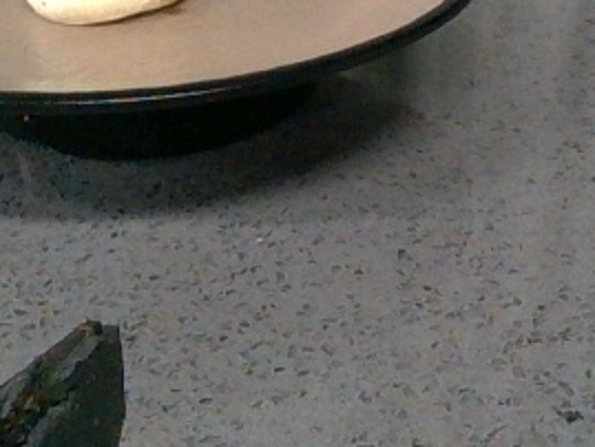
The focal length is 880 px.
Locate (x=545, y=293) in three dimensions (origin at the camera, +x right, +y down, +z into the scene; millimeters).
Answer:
(60, 17, 212)

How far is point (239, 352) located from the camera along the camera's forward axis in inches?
7.95

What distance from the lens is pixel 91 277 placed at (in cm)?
22.7

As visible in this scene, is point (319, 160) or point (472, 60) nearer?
point (319, 160)

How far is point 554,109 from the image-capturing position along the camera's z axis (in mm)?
288

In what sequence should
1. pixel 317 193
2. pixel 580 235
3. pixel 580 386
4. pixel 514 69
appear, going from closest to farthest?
pixel 580 386
pixel 580 235
pixel 317 193
pixel 514 69

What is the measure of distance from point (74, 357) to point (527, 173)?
18.9cm

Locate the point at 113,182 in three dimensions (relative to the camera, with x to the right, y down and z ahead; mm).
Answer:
(-53, -12, 263)

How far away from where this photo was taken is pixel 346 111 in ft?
0.96

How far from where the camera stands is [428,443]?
17.7 centimetres

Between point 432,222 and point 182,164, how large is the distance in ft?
0.26

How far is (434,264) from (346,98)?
0.10 meters

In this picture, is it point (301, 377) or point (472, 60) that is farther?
point (472, 60)

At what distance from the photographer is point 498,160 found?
26.3 cm

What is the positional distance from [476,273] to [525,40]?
5.85 inches

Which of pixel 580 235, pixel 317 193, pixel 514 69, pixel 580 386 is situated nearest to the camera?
pixel 580 386

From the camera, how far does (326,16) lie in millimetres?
297

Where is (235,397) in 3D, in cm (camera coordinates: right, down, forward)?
(-1.3, 3.6, 19.1)

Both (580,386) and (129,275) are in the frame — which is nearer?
(580,386)

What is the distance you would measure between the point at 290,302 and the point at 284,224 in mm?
32

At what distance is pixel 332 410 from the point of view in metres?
0.19

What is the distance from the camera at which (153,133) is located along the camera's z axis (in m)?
0.28

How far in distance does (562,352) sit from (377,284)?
0.05 m
